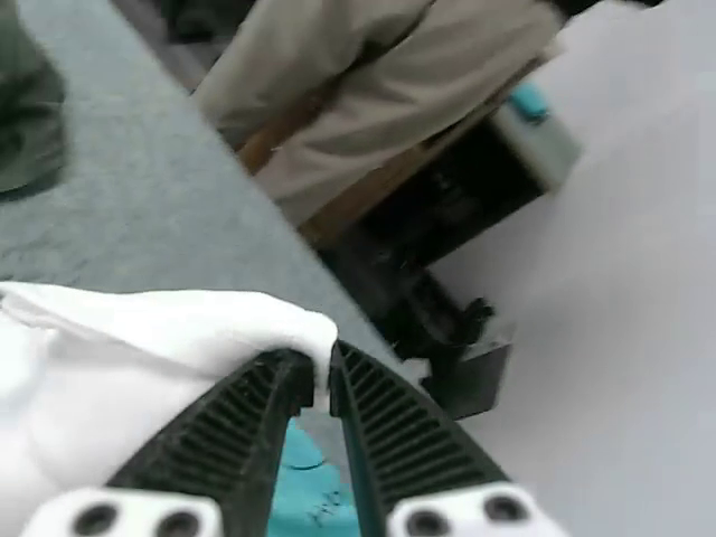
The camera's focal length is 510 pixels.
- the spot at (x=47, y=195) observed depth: 430 millimeters
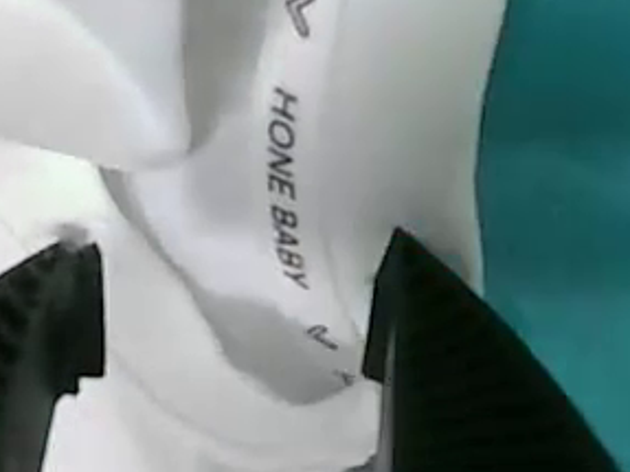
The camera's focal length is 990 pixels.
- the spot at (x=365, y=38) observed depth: 123 millimeters
